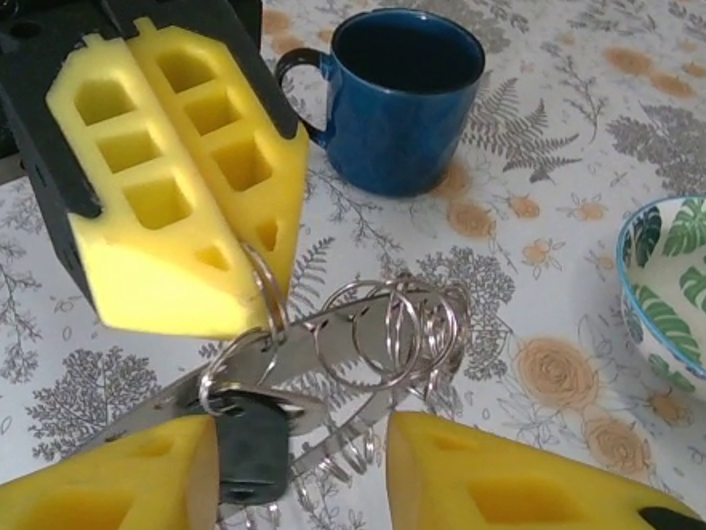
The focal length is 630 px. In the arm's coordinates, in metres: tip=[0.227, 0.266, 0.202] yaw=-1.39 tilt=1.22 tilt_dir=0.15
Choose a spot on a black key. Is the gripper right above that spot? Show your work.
Black key: pixel (252, 450)
Spot straight below the gripper: below the image
Error right in the image ≈ -0.007 m
Error up in the image ≈ 0.011 m
Image right, in the arm's axes = (cos(yaw), sin(yaw)) = (cos(-1.39), sin(-1.39)) = (0.180, -0.984)
Image up, in the arm's axes = (-sin(yaw), cos(yaw)) = (0.984, 0.180)
Move = error right × image right + error up × image up = -0.007 × (0.180, -0.984) + 0.011 × (0.984, 0.180) = (0.010, 0.009) m
Target = tip + move = (0.227, 0.266) + (0.010, 0.009) = (0.237, 0.275) m
Length of the move = √(0.010² + 0.009²) = 0.013 m
Lined up (within 0.02 m)? 0.013 < 0.02, so yes
